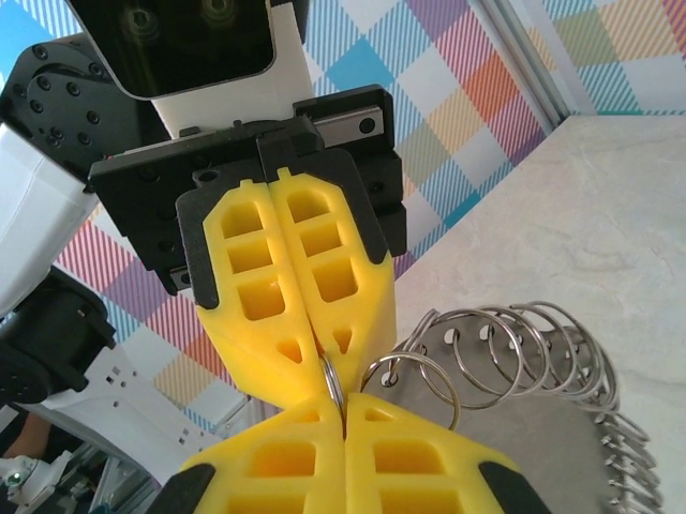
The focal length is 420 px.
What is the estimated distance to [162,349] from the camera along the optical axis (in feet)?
2.50

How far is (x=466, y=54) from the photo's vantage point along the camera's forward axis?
2.389 ft

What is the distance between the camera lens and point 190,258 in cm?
10.9

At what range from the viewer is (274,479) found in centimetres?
6.0

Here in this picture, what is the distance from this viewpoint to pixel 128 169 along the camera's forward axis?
0.13m

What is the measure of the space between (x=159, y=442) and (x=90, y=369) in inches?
4.32

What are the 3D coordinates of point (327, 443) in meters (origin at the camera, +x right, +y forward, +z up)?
(-0.002, 0.069, -0.031)

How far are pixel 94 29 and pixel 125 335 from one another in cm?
74.1

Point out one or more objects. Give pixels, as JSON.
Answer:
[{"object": "small silvery rings", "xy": [515, 343]}, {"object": "keyring", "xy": [332, 377]}]

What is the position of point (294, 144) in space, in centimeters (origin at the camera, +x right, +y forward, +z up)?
(-1.3, 12.7, 3.5)

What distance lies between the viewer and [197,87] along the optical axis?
115 mm

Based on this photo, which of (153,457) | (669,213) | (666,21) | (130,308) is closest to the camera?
(153,457)

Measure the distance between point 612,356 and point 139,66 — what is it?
456 mm

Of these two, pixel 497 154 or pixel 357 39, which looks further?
pixel 497 154

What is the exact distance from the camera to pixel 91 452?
1226 mm

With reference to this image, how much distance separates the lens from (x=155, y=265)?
0.15 metres

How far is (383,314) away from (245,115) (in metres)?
0.09

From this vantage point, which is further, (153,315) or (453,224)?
(453,224)
